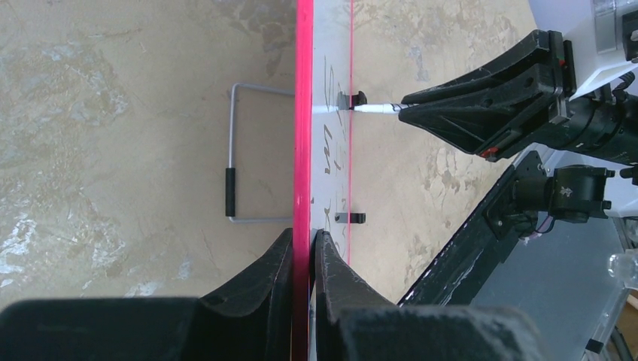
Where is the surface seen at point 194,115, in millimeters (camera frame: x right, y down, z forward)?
(-136, -71, 338)

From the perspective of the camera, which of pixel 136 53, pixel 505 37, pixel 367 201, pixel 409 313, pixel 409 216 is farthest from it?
pixel 505 37

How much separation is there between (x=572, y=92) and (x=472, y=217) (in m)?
0.37

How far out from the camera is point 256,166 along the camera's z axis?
1.216ft

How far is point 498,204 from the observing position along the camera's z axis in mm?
585

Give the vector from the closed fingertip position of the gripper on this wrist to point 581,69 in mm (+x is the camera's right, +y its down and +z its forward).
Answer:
(184, -102, 71)

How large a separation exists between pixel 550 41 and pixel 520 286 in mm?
542

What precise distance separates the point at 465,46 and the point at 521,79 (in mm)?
368

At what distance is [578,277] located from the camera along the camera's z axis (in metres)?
0.75

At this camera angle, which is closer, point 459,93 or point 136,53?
point 459,93

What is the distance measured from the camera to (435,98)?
295 millimetres

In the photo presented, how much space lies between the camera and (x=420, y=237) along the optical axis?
1.649 ft

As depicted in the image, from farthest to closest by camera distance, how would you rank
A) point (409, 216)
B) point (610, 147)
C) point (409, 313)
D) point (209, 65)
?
point (409, 216)
point (209, 65)
point (610, 147)
point (409, 313)

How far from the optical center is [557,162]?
2.273 ft

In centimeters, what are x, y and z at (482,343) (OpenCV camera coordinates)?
(1.6, 1.6, 3.2)

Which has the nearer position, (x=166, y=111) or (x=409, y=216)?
(x=166, y=111)

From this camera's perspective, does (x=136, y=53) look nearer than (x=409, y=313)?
No

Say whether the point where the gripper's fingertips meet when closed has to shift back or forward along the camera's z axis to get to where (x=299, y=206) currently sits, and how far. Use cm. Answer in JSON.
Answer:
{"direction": "back", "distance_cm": 3.0}

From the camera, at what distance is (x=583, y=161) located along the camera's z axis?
73.3 centimetres

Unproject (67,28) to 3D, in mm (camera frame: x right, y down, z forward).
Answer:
(-229, -138, 285)

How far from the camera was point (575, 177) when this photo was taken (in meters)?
0.49

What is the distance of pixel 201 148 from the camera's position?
0.34 meters

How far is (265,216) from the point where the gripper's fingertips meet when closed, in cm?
23.7

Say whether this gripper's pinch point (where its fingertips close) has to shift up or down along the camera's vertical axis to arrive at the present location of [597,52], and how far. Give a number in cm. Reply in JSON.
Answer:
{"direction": "up", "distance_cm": 10.8}

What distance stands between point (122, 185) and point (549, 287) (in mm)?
804

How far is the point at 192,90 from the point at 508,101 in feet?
0.96

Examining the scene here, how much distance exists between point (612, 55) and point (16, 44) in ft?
1.46
